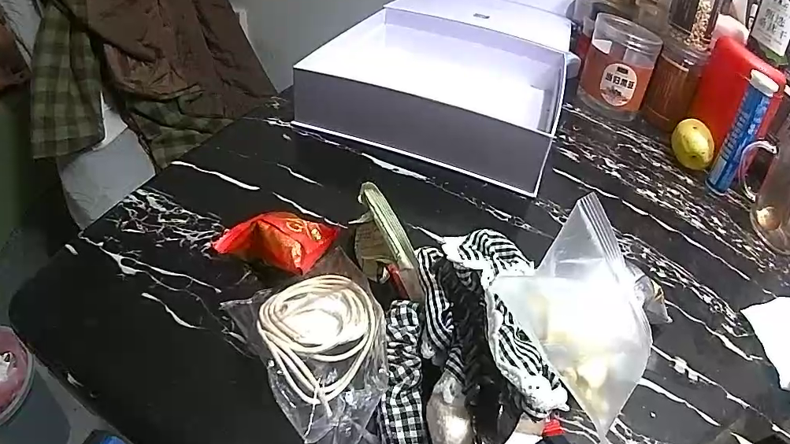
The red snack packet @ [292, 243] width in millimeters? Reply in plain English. The estimated width of the red snack packet @ [292, 243] is 34 millimeters.
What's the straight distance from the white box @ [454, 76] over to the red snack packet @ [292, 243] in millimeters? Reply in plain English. The white box @ [454, 76] and the red snack packet @ [292, 243] sit about 346 millimeters from each other.
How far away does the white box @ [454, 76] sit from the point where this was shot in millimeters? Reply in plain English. The image puts the white box @ [454, 76] at a depth of 495 millimeters.
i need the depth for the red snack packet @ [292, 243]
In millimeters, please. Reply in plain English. In this image, the depth of the red snack packet @ [292, 243] is roughly 283 millimeters.
